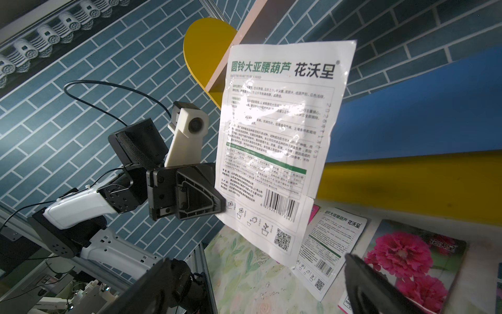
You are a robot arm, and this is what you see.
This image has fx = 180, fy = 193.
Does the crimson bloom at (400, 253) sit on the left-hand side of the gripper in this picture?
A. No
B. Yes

A.

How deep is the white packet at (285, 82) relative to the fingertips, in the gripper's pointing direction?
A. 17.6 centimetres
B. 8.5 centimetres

B.

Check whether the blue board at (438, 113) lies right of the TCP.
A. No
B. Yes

B.

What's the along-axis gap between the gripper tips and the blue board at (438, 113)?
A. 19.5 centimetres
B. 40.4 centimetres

A.

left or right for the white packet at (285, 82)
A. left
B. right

B.

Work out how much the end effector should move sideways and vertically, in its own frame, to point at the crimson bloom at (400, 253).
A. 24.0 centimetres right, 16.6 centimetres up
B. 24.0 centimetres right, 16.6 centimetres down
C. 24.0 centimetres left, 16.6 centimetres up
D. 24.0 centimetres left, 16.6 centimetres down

B.

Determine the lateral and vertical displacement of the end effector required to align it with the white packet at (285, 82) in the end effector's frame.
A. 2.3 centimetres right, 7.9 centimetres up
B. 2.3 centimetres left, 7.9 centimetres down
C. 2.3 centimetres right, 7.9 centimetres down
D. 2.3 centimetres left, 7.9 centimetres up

A.

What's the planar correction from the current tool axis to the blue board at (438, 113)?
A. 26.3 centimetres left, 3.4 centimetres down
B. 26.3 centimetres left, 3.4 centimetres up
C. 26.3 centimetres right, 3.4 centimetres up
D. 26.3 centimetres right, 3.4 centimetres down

C.

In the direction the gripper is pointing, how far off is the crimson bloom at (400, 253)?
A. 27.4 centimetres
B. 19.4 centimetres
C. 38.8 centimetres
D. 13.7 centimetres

D.

